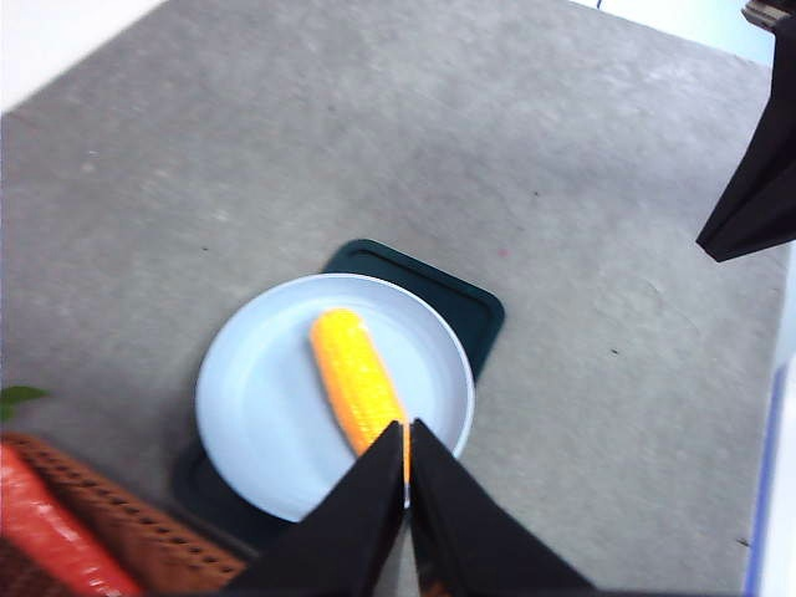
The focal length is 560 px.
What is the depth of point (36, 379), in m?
0.447
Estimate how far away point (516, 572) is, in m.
0.069
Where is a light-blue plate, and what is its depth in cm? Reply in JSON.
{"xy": [255, 403], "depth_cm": 44.2}
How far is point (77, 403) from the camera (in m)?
0.438
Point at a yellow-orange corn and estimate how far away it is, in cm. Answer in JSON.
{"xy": [355, 392], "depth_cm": 42.3}
